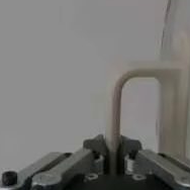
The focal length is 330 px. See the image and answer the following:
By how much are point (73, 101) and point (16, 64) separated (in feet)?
0.326

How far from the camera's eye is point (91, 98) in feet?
1.626

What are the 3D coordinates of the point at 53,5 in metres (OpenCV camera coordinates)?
(-0.058, -0.125, 0.458)

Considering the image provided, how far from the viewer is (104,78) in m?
0.486

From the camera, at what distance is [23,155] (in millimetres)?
522

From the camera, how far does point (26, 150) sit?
1.705ft

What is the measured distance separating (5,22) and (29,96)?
11.3cm

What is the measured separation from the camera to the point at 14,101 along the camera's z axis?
499 mm

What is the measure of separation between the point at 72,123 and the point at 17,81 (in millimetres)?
103

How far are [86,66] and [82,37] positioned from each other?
0.042 m

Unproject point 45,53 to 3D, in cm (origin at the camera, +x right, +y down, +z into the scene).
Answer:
(-7.1, -5.9, 47.7)

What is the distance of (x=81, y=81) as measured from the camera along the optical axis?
1.603ft

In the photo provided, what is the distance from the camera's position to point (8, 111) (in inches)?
19.82

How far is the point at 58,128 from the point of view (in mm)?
509

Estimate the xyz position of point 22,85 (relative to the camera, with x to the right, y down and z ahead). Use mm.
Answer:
(-107, -15, 491)

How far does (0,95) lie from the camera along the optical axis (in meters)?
0.496
